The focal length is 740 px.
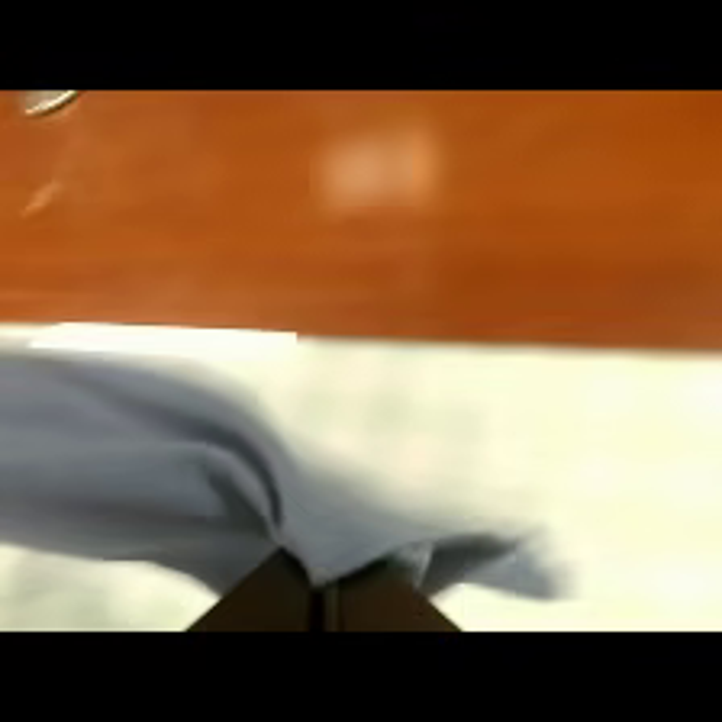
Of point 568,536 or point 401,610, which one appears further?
point 568,536

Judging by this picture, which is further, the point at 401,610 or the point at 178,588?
the point at 178,588

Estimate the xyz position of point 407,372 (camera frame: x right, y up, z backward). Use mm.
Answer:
(95, 29, -745)

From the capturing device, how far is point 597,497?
63.9 cm

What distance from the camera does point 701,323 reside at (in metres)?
0.664

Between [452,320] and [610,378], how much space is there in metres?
0.158

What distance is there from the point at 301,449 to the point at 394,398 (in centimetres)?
10.6

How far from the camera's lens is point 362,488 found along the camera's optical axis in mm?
700

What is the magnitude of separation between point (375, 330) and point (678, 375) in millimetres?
292

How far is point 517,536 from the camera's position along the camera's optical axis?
64.1 cm

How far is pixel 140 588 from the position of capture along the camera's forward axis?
71.0 cm

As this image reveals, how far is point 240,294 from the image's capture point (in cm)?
79.7

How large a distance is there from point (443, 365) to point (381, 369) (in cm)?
6.2

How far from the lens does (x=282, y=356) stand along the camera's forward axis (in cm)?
79.6

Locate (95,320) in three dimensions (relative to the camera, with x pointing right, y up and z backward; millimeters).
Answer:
(-268, 99, -907)

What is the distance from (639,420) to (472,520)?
0.569 feet

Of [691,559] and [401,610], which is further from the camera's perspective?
[691,559]

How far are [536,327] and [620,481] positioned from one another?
0.556ft

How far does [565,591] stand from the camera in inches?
23.98

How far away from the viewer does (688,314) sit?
66.0 cm

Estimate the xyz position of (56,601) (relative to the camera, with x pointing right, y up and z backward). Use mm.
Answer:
(-252, -196, -724)
